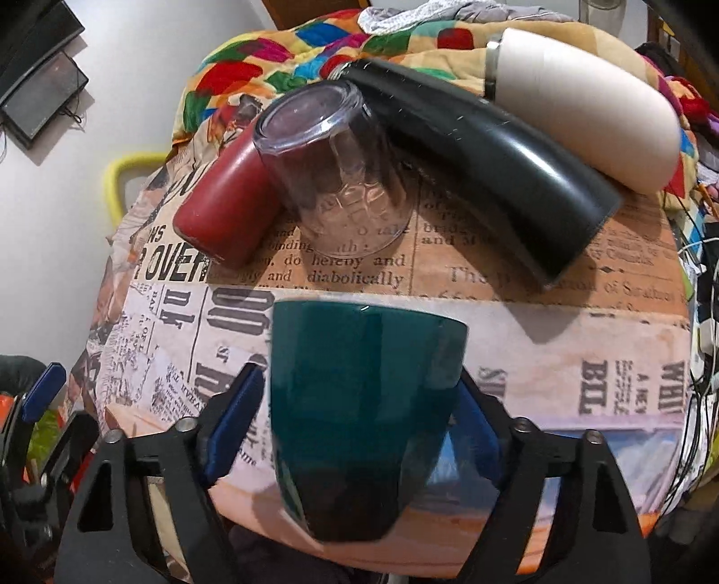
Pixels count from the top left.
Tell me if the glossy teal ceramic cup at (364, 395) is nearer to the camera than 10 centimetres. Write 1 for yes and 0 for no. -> 1
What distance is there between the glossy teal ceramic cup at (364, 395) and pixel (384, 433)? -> 1.5 centimetres.
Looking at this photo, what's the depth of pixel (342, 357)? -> 7.3 centimetres.
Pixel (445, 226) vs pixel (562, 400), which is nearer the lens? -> Pixel (562, 400).
